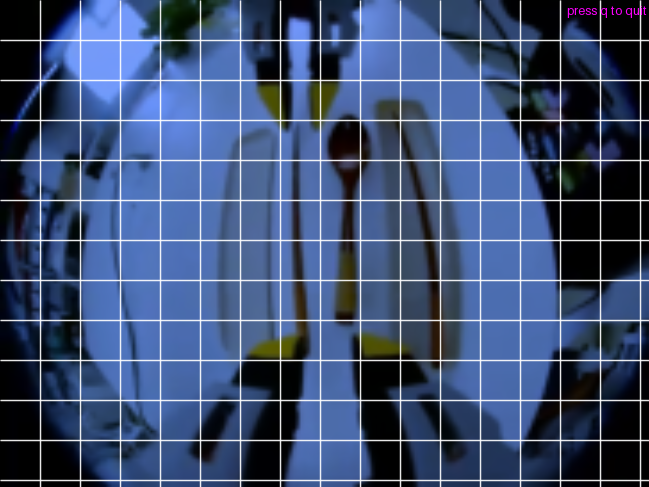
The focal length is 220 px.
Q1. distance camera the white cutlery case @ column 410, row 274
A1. ~148 millimeters

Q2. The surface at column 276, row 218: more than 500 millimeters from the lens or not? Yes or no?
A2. No

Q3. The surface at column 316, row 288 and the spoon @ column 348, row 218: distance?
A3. ~59 millimeters

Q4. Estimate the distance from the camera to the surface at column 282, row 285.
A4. ~169 millimeters

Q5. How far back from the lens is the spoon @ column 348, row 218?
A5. ~161 millimeters

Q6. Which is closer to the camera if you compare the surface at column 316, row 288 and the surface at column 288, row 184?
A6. The surface at column 316, row 288

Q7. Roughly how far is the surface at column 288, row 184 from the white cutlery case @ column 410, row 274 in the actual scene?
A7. ~131 millimeters

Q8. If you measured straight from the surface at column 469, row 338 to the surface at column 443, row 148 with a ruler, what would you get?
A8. ~168 millimeters

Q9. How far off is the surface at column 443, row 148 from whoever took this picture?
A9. ~165 millimeters

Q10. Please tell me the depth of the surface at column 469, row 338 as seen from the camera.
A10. ~128 millimeters

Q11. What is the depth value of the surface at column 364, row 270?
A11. ~158 millimeters

